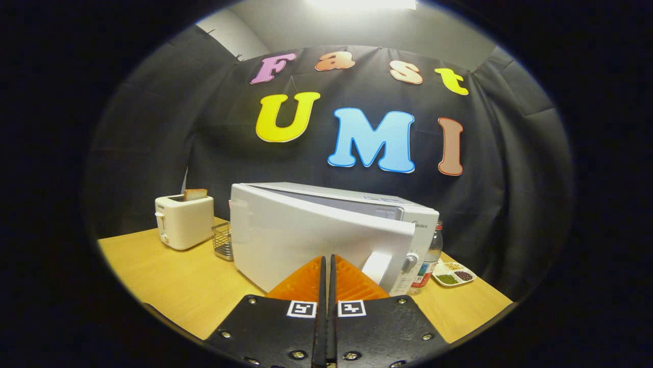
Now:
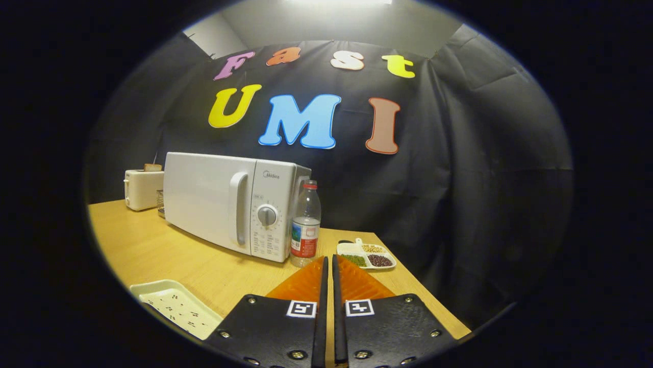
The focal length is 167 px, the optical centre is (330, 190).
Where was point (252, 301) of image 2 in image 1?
on the gripper
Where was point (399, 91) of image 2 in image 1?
[458, 109]
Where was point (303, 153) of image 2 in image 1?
[381, 177]
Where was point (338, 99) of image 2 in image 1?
[412, 118]
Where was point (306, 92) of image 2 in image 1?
[374, 106]
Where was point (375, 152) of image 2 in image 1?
[445, 174]
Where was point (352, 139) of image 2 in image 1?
[425, 161]
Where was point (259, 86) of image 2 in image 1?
[317, 94]
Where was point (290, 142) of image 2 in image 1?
[366, 164]
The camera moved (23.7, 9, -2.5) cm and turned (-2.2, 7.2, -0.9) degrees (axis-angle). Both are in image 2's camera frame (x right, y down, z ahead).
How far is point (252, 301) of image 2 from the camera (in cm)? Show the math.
Match in image 1: it moves with the camera, so can't triangulate
Estimated depth: about 5.9 cm
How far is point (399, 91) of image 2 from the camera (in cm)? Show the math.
Match in image 1: (458, 109)
Lens distortion: too large to triangulate
Estimated depth: about 65.1 cm
